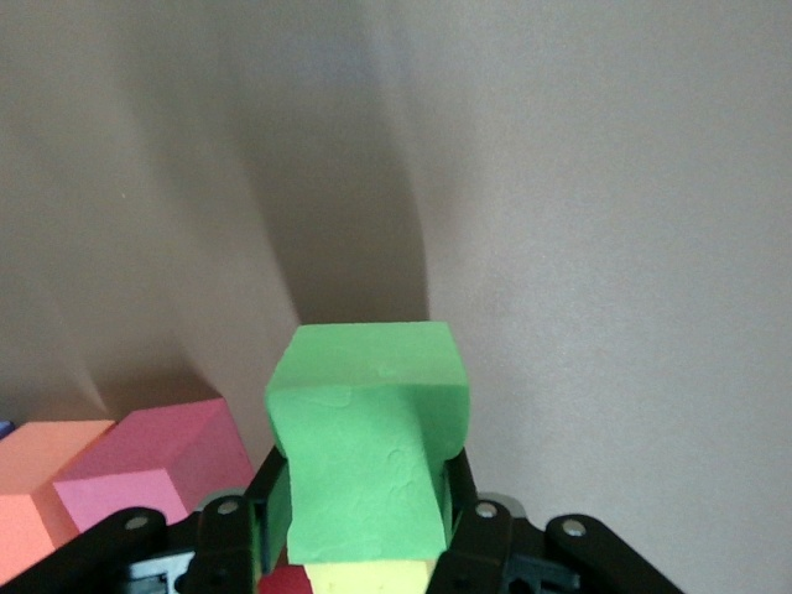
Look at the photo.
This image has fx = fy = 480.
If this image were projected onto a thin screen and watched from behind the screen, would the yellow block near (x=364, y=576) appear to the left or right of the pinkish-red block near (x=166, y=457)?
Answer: Left.
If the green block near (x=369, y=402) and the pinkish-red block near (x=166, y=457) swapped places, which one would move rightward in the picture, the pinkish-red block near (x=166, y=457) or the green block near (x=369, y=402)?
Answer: The pinkish-red block.
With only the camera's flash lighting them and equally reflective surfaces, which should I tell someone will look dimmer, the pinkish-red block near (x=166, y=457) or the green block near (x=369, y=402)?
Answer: The pinkish-red block.
